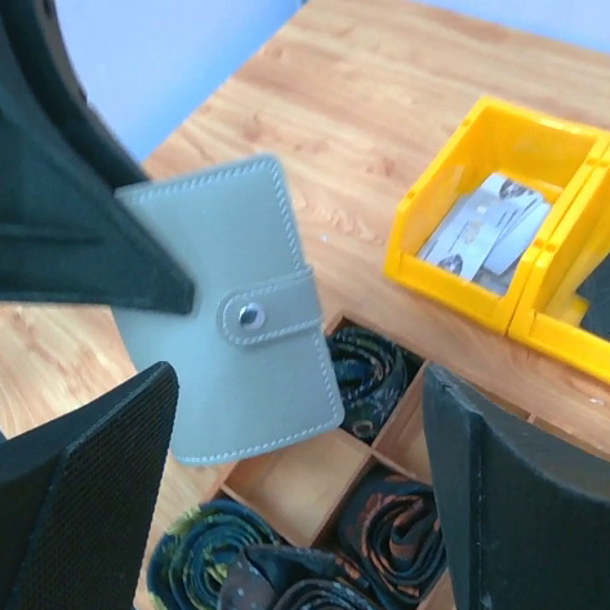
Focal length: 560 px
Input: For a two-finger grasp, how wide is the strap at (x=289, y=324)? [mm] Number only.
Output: 21
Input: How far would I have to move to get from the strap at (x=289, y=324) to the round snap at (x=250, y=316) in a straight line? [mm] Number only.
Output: 14
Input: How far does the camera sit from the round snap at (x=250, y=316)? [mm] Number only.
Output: 199
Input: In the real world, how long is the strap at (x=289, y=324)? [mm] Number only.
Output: 37
